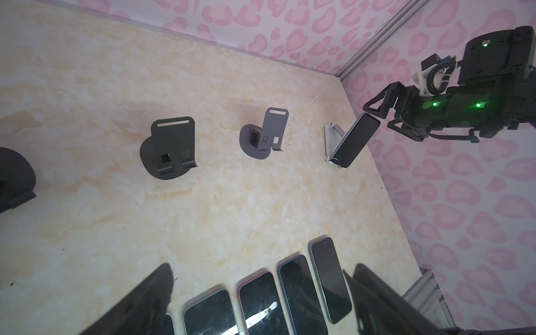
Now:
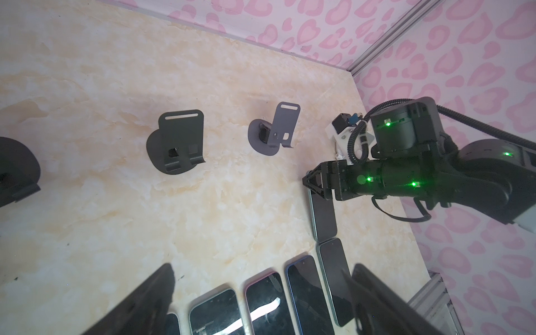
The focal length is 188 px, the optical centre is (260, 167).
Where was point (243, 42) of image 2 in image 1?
[233, 51]
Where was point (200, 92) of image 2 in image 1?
[192, 99]
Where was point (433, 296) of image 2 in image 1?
[424, 291]
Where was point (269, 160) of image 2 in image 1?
[261, 164]
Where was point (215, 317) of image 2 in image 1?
[210, 317]
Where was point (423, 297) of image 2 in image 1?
[415, 293]
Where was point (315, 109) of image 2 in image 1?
[305, 113]
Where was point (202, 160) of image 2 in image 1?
[194, 164]
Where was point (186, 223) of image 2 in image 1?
[180, 226]
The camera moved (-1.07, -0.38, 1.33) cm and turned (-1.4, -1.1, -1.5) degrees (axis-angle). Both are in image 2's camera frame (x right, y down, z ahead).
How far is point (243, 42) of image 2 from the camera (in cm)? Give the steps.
In image 1: (233, 51)
Lens distortion: small, but non-square pixels can throw off triangulation
Depth by eye ≈ 49.4 cm
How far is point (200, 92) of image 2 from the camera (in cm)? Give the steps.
In image 1: (192, 99)
Lens distortion: small
Corrected for the turn = (192, 99) rotated by (1.4, 1.1, 1.5) degrees = (197, 93)
Parallax in x = 197 - 200 = -3 px, too small to triangulate
Depth by eye ≈ 38.6 cm
